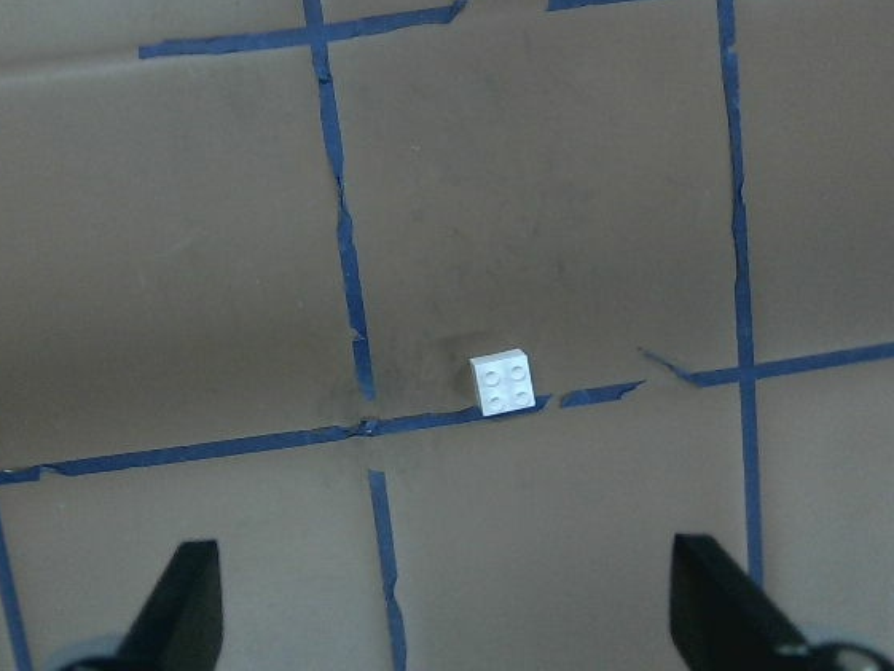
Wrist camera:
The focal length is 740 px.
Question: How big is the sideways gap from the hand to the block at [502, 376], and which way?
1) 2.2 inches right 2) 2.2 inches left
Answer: 1) 2.2 inches right

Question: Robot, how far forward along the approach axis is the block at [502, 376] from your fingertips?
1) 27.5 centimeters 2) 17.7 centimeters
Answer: 1) 27.5 centimeters

